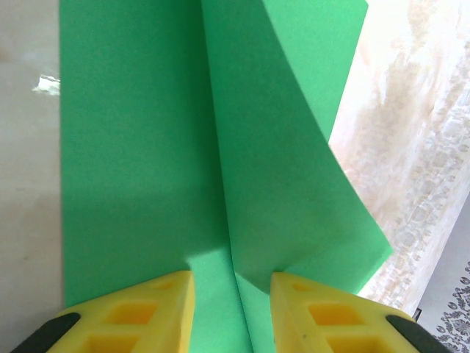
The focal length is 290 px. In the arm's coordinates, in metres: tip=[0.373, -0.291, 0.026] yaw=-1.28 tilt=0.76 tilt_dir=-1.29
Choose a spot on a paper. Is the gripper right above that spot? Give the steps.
Paper: pixel (145, 215)
Spot straight below the gripper: (217, 272)
Offset right in the picture ≈ -0.021 m
Offset up in the picture ≈ 0.032 m
Picture right, in the arm's axes = (cos(yaw), sin(yaw)) = (cos(-1.28), sin(-1.28)) = (0.287, -0.958)
Picture up, in the arm's axes = (-sin(yaw), cos(yaw)) = (0.958, 0.287)
Move = offset right × picture right + offset up × picture up = -0.021 × (0.287, -0.958) + 0.032 × (0.958, 0.287) = (0.025, 0.029) m
New position = tip + move = (0.373, -0.291) + (0.025, 0.029) = (0.398, -0.262) m
Distance to move = √(0.025² + 0.029²) = 0.038 m
Lined up (within 0.02 m)? 0.038 ≥ 0.02, so no
